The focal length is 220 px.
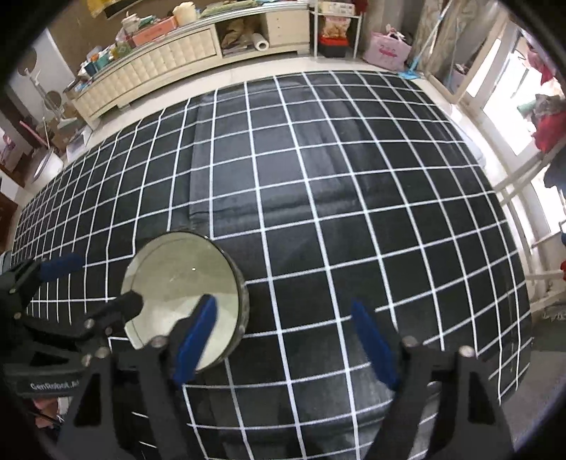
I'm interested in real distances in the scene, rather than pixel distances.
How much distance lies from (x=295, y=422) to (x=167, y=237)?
0.626ft

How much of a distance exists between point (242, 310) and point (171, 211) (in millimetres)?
154

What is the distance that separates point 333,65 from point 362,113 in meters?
1.198

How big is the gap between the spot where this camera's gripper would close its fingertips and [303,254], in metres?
0.069

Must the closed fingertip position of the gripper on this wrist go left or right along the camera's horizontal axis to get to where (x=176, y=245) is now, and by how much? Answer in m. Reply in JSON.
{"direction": "left", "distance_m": 0.083}

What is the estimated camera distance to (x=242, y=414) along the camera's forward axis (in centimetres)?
14.5

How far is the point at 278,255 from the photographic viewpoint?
193 millimetres

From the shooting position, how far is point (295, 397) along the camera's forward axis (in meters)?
0.150

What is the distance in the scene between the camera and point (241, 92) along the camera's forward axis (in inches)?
11.04

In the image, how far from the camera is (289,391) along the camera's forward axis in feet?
0.500

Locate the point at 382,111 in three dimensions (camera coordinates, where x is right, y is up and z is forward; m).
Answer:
(0.144, 0.188, 0.251)

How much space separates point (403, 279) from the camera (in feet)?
0.581

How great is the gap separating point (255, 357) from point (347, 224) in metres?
0.148

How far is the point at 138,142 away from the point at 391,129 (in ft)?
1.253

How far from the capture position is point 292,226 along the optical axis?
0.660 ft

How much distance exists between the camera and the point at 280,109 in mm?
258

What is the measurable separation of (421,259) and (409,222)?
0.040 metres

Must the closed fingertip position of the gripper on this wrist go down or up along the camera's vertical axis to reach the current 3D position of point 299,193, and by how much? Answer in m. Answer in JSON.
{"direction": "up", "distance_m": 0.084}

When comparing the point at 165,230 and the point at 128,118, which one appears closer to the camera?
the point at 165,230

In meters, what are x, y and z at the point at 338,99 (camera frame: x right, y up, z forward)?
(0.079, 0.206, 0.262)

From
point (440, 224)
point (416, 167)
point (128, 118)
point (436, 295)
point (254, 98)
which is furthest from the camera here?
point (128, 118)

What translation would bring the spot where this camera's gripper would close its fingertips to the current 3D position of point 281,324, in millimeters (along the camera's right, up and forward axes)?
(-3, -34, 44)

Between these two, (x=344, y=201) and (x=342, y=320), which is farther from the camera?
(x=344, y=201)

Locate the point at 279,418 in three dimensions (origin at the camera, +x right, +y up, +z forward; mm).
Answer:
(-4, -158, 143)

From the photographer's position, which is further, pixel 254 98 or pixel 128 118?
pixel 128 118

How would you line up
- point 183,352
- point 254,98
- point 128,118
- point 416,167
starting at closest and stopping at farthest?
point 183,352 → point 416,167 → point 254,98 → point 128,118

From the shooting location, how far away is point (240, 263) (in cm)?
19.3
